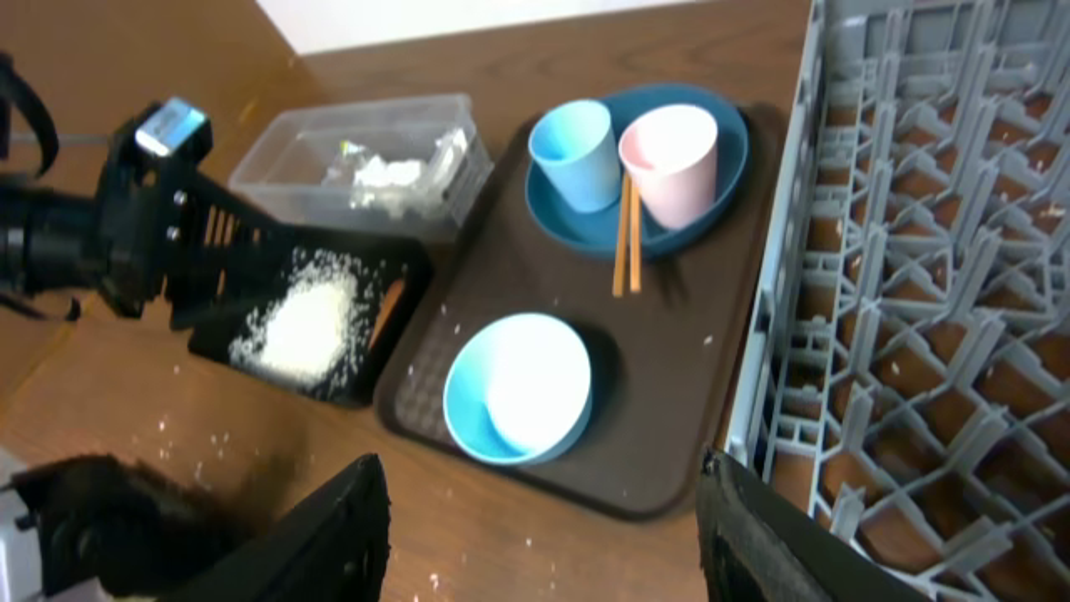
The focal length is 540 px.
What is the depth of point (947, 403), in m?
0.330
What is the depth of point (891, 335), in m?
0.361
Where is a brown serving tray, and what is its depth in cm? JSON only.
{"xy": [662, 335], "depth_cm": 43.6}
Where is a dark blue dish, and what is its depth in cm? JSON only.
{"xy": [585, 231], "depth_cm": 52.1}
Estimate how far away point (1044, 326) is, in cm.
32.9
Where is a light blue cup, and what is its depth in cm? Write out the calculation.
Location: (585, 117)
Endpoints: (564, 104), (585, 213)
Apparent size = sqrt((585 - 564)**2 + (213 - 104)**2) = 111 px
Real size ~ 10.2 cm
Distance = focal length * real size / apparent size = 540 * 10.2 / 111 = 49.6 cm
